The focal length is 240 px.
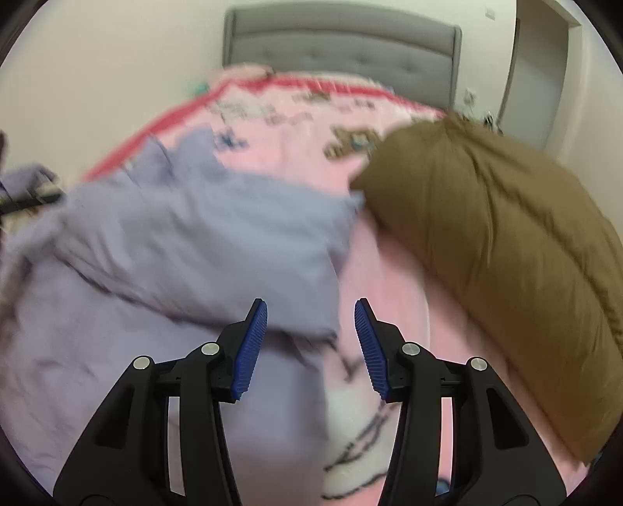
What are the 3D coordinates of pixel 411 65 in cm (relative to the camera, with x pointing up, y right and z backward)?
(110.3, 61.3, -104.3)

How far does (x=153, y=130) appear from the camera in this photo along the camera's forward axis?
2.060 ft

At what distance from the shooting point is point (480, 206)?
0.624 feet

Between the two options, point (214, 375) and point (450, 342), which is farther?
point (450, 342)

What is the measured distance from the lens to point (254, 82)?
104.4 cm

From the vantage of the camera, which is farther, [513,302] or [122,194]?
[122,194]

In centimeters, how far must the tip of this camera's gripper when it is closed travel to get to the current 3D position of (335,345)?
9.6

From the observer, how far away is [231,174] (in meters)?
0.349

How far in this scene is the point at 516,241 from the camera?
0.521ft

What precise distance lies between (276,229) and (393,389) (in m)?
0.189

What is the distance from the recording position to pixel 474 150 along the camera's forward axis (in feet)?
0.765

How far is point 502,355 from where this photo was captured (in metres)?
0.182

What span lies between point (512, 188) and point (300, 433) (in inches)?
11.58

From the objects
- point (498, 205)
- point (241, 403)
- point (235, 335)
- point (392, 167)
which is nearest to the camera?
point (235, 335)

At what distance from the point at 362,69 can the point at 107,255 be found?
151.6cm

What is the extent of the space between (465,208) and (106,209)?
1.365 ft

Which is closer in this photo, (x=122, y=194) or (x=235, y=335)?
(x=235, y=335)

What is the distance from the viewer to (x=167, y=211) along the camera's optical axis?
0.227 meters

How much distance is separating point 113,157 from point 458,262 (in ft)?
2.742

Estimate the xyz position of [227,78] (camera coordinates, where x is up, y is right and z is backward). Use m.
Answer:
(0.945, -0.457, -1.033)

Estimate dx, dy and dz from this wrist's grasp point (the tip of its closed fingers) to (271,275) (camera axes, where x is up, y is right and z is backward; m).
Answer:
(0.014, -0.033, -0.070)

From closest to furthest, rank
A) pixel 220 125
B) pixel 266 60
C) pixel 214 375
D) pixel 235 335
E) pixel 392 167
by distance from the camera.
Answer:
pixel 214 375, pixel 235 335, pixel 392 167, pixel 220 125, pixel 266 60

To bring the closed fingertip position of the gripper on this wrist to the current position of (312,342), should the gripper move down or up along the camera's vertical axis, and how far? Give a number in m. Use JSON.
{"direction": "down", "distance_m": 0.040}

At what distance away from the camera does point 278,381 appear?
16.3cm

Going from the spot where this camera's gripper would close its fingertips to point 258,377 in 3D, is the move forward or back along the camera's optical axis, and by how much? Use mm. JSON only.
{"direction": "forward", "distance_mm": 35}

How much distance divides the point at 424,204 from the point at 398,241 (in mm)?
77

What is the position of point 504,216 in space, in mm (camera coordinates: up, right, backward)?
(31, 186, -173)
